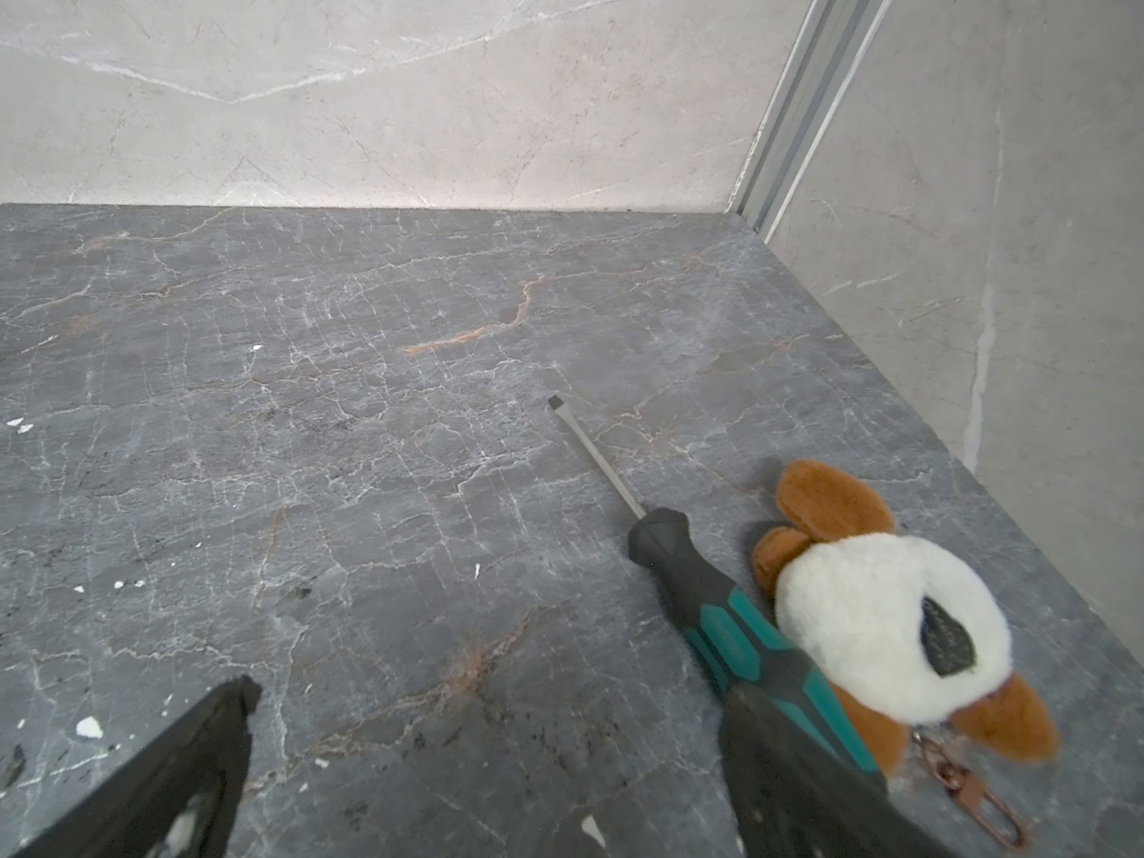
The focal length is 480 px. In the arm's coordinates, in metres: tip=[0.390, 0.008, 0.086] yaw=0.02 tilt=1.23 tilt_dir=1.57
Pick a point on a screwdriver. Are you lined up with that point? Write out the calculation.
Screwdriver: at (722, 627)
Going straight down, the gripper lands at: (485, 785)
Error right in the image ≈ 0.080 m
Error up in the image ≈ 0.039 m
Image right, in the arm's axes = (cos(yaw), sin(yaw)) = (cos(0.02), sin(0.02)) = (1.000, 0.020)
Image up, in the arm's axes = (-sin(yaw), cos(yaw)) = (-0.020, 1.000)
Move = error right · image right + error up · image up = 0.080 · (1.000, 0.020) + 0.039 · (-0.020, 1.000) = (0.079, 0.041) m
New position = tip + move = (0.390, 0.008) + (0.079, 0.041) = (0.469, 0.049) m
Distance to move = √(0.079² + 0.041²) = 0.089 m
Lined up (within 0.02 m)? 0.089 ≥ 0.02, so no
